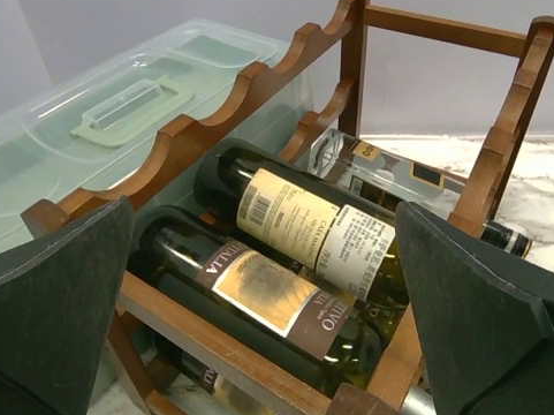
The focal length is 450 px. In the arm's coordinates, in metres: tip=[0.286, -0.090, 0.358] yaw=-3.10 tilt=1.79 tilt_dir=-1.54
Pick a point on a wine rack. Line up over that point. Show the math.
Wine rack: pixel (186, 137)
Spot straight below the gripper: (273, 362)
Offset right in the image ~ -0.070 m
Offset up in the image ~ 0.178 m
Image right, in the arm's axes = (cos(yaw), sin(yaw)) = (cos(-3.10), sin(-3.10)) = (-0.999, -0.042)
Image up, in the arm's axes = (-sin(yaw), cos(yaw)) = (0.042, -0.999)
Move = offset right * image right + offset up * image up = -0.070 * (-0.999, -0.042) + 0.178 * (0.042, -0.999) = (0.077, -0.175) m
Goal = tip + move = (0.286, -0.090) + (0.077, -0.175) = (0.363, -0.265) m
Distance to move = sqrt(0.077**2 + (-0.175)**2) = 0.191 m
Lined up before the move (within 0.02 m)? 0.191 >= 0.02, so no
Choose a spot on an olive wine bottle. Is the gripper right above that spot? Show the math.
Olive wine bottle: pixel (311, 220)
Spot straight below the gripper: (273, 362)
Offset right in the image ~ 0.026 m
Offset up in the image ~ 0.144 m
Image right, in the arm's axes = (cos(yaw), sin(yaw)) = (cos(-3.10), sin(-3.10)) = (-0.999, -0.042)
Image up, in the arm's axes = (-sin(yaw), cos(yaw)) = (0.042, -0.999)
Move = offset right * image right + offset up * image up = 0.026 * (-0.999, -0.042) + 0.144 * (0.042, -0.999) = (-0.020, -0.145) m
Goal = tip + move = (0.286, -0.090) + (-0.020, -0.145) = (0.266, -0.235) m
Distance to move = sqrt((-0.020)**2 + (-0.145)**2) = 0.146 m
Lined up (within 0.02 m)? 0.146 >= 0.02, so no
